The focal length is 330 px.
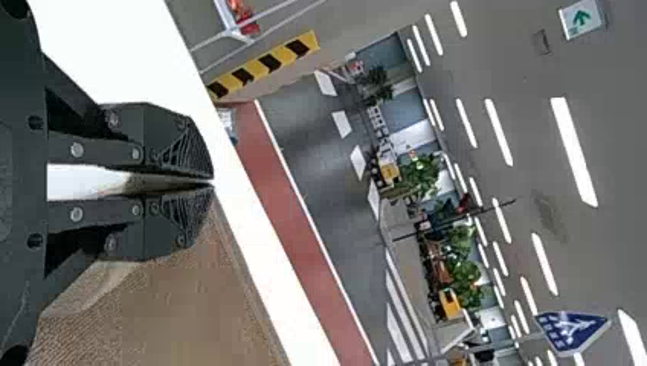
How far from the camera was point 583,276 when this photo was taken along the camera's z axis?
15.393 feet

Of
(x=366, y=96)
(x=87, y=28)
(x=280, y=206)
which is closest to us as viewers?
(x=87, y=28)

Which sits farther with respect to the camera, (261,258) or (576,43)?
(576,43)

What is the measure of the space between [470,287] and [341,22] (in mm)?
9671

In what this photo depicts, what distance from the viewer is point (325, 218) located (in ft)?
12.075

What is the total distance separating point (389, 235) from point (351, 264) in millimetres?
2994

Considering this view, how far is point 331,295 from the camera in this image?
9.923 feet

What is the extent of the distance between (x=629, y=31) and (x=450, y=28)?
4576mm

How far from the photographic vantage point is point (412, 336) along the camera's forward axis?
5.393m

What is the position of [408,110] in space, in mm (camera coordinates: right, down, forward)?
(3052, -2575, 11941)

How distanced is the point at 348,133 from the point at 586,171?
4.805 meters

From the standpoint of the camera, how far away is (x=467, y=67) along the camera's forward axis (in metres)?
6.369

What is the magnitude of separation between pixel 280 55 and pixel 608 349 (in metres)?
5.910

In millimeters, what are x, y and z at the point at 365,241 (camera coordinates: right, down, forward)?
(635, 914, 5035)

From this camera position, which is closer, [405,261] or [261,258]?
[261,258]

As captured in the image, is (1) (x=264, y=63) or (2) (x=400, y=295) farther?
(2) (x=400, y=295)

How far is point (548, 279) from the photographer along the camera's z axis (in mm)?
6265

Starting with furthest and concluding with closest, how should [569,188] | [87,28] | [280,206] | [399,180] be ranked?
1. [399,180]
2. [569,188]
3. [280,206]
4. [87,28]

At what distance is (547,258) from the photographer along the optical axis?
6.049m

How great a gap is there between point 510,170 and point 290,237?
5.227 meters

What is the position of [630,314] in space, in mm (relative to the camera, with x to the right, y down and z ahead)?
(3563, 1548, 3806)

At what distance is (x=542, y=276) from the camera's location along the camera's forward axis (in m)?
6.876

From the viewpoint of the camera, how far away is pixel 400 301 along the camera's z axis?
18.461 ft
